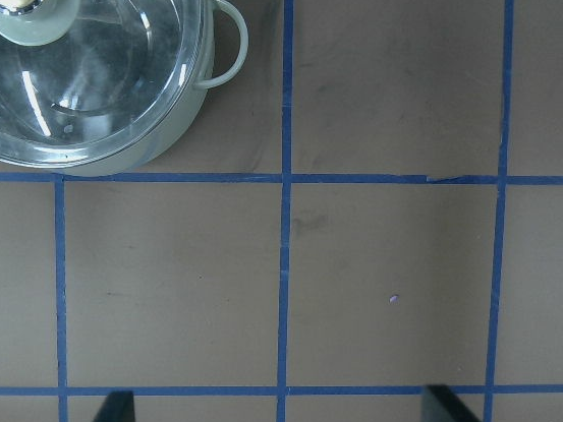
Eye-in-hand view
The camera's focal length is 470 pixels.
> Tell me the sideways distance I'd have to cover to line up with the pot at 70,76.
15.2 cm to the left.
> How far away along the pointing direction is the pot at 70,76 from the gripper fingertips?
24.3 cm.
